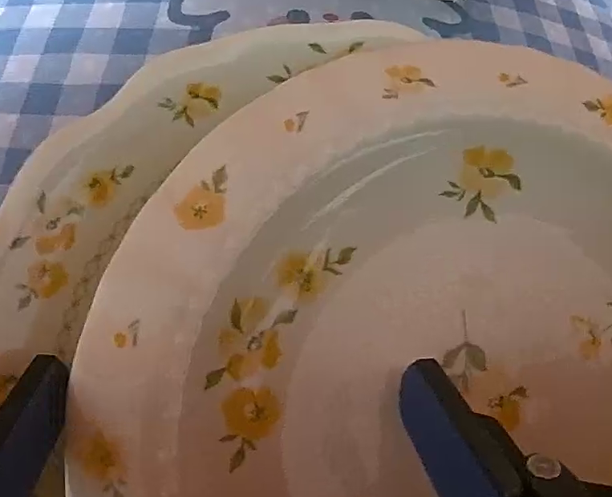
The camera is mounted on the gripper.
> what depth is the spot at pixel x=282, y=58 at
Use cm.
13 cm
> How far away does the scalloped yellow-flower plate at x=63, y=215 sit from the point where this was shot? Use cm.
11 cm
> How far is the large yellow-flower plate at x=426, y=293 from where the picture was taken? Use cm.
13 cm
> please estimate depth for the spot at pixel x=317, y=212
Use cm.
12 cm
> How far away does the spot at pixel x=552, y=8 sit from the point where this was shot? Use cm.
21 cm
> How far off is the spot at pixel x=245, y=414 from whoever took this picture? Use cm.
11 cm
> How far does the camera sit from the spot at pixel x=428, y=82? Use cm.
12 cm
